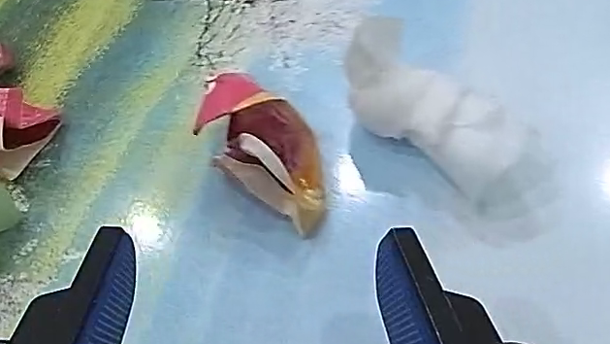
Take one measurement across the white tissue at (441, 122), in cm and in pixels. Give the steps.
Actual size: about 7.1 cm
Endpoints: (349, 46), (502, 174)
Size in the image = sqrt((502 - 349)^2 + (174 - 46)^2) = 199 px
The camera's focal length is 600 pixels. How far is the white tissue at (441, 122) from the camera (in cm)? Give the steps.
Distance from the camera = focal length * actual size / size in the image = 600 * 7.1 / 199 = 21.4 cm
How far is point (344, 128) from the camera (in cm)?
23.9
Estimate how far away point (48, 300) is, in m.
0.090
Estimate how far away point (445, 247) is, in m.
0.194
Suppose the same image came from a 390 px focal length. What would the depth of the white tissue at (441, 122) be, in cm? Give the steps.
Distance from the camera = focal length * actual size / size in the image = 390 * 7.1 / 199 = 13.9 cm
